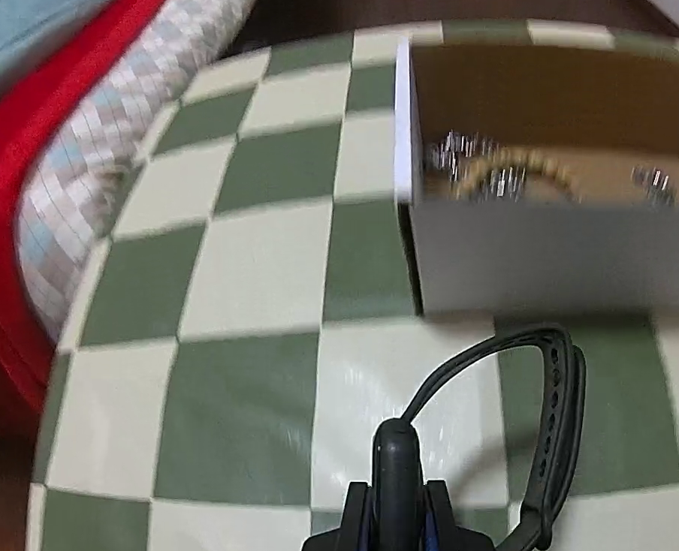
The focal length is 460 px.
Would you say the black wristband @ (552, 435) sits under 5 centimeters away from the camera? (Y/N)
N.
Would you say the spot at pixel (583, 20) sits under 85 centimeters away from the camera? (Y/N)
N.
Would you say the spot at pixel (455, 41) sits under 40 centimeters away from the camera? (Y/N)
Y.
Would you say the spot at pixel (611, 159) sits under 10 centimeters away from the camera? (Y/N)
N.
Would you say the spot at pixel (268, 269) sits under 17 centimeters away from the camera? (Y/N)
N.
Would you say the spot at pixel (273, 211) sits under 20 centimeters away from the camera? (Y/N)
N.
